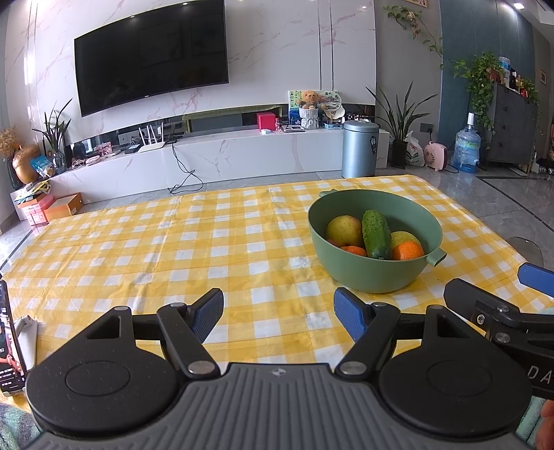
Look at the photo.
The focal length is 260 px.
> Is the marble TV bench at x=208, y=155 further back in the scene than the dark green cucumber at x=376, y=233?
yes
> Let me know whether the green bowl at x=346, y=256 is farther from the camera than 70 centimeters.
no
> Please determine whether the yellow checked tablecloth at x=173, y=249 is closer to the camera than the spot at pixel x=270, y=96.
yes
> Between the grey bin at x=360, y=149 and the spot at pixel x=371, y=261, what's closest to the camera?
The spot at pixel x=371, y=261.
